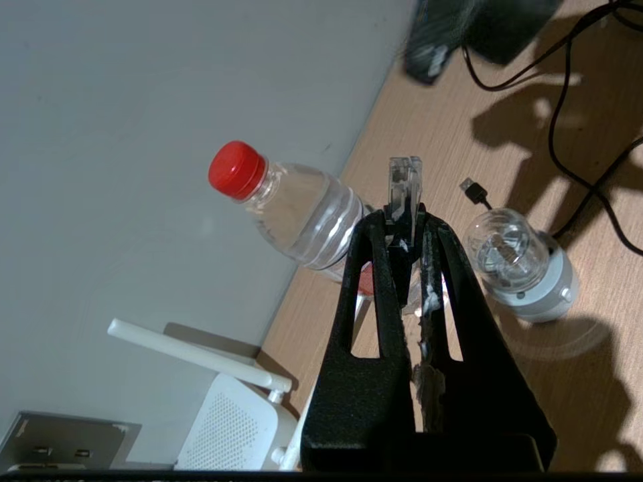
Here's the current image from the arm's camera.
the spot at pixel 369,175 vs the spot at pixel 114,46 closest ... The spot at pixel 114,46.
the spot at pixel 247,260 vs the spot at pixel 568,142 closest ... The spot at pixel 568,142.
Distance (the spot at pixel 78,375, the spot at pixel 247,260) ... 0.18 m.
